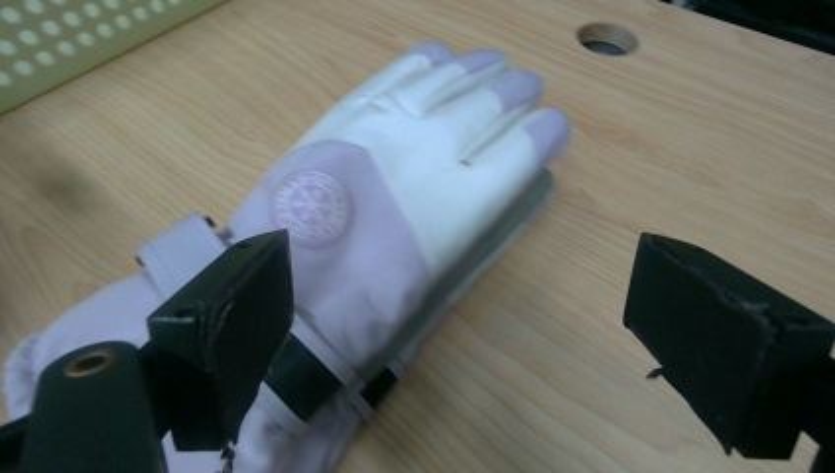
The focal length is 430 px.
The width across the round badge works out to 3.0cm.
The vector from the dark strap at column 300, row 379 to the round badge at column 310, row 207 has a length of 6.7cm.
